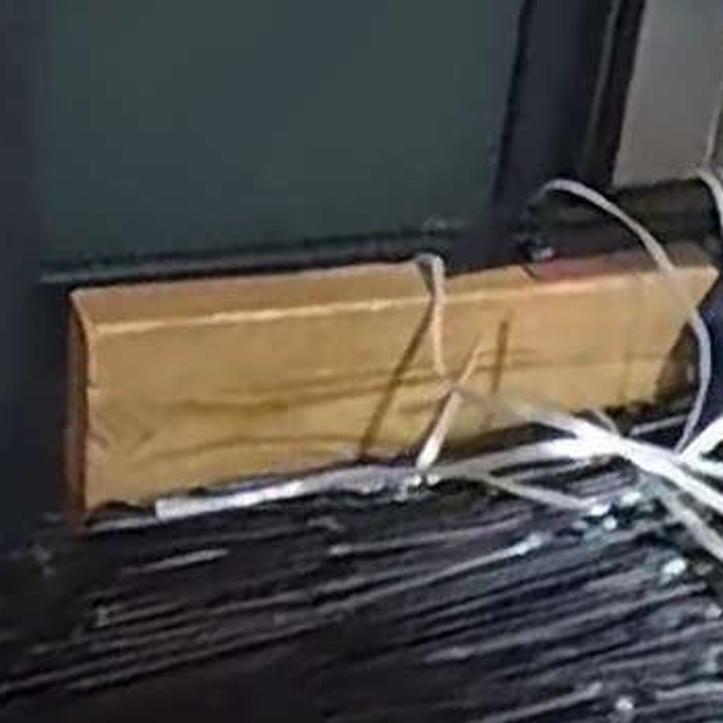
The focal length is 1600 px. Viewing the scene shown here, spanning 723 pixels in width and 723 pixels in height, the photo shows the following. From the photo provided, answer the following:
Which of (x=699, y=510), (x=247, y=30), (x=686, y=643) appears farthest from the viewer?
(x=247, y=30)

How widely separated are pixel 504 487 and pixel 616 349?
12.1 cm

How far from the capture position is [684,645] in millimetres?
630

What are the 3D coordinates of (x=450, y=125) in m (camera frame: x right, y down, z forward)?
(0.096, -0.255, 1.748)

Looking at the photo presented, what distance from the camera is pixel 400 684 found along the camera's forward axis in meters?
0.627

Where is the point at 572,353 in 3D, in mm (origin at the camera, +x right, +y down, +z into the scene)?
(103, -4, 784)

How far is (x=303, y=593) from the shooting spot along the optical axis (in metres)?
0.675

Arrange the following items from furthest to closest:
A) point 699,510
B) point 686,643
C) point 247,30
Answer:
point 247,30 → point 699,510 → point 686,643

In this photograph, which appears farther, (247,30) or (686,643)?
(247,30)

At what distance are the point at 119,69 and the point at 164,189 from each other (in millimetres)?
179

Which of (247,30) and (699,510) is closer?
(699,510)

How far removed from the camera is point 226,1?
1.441 meters

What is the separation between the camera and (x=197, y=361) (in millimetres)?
712

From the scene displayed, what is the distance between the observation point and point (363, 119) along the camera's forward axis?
1.678 m

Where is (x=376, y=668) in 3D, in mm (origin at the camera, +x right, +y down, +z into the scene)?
(6, 123, 636)

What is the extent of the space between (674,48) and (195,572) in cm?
53.9

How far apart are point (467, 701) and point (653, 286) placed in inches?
10.13

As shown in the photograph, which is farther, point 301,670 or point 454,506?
point 454,506

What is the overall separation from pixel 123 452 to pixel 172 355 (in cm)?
5.4

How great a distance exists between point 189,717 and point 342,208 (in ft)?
3.804

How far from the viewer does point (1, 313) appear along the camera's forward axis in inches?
43.72

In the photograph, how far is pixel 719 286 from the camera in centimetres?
79.0

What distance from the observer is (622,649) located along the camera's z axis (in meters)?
0.631
